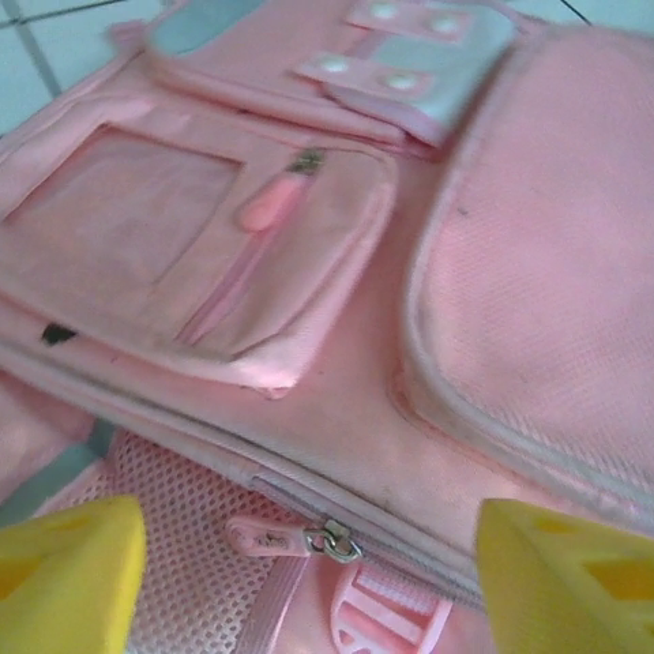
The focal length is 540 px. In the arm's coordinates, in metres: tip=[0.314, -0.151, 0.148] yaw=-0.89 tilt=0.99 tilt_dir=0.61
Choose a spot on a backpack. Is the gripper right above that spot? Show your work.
Backpack: at (316, 273)
Spot straight below the gripper: (274, 575)
Gap right in the picture ≈ 0.008 m
Gap up in the picture ≈ 0.084 m
Picture right, in the arm's axes = (cos(yaw), sin(yaw)) = (cos(-0.89), sin(-0.89)) = (0.629, -0.777)
Picture up, in the arm's axes = (-sin(yaw), cos(yaw)) = (0.777, 0.629)
Move = gap right × picture right + gap up × picture up = 0.008 × (0.629, -0.777) + 0.084 × (0.777, 0.629) = (0.070, 0.047) m
Target = tip + move = (0.314, -0.151) + (0.070, 0.047) = (0.384, -0.104) m
Distance to move = √(0.070² + 0.047²) = 0.084 m
Lined up (within 0.02 m)? 0.084 ≥ 0.02, so no
